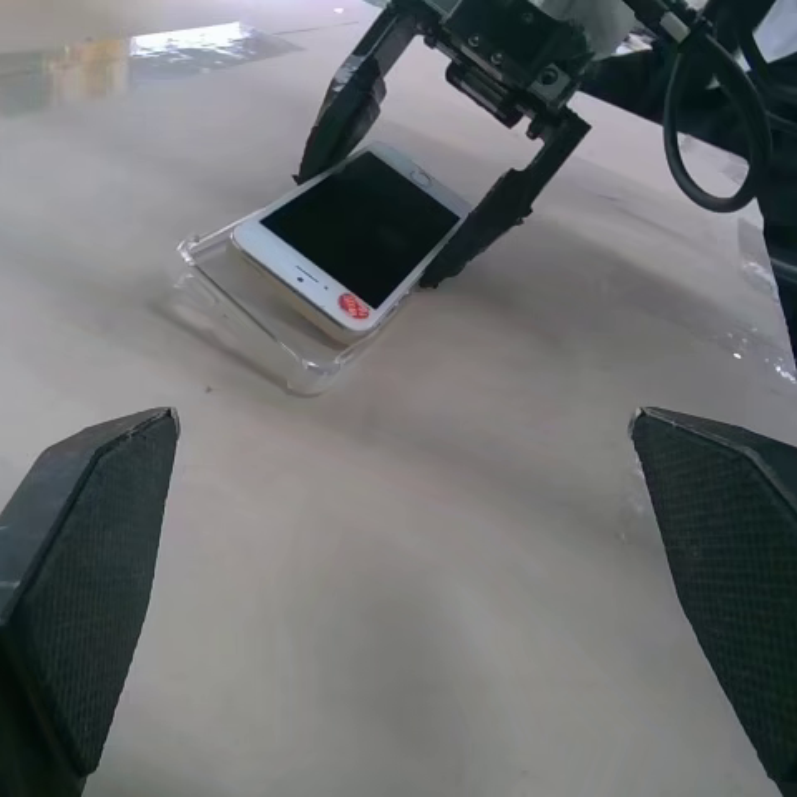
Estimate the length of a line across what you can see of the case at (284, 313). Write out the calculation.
True span ~ 6.7 cm
Opposite edges: (177, 261), (362, 351)
Span in pixels = sqrt((362 - 177)**2 + (351 - 261)**2) = 206 px
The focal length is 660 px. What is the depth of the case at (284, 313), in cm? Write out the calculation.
Distance from the camera = focal length * true span / span in pixels = 660 * 6.7 / 206 = 21.5 cm
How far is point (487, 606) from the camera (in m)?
0.143
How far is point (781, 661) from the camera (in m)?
0.067
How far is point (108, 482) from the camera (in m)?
0.074
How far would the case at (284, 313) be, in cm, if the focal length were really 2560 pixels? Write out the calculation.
Distance from the camera = focal length * true span / span in pixels = 2560 * 6.7 / 206 = 83.3 cm
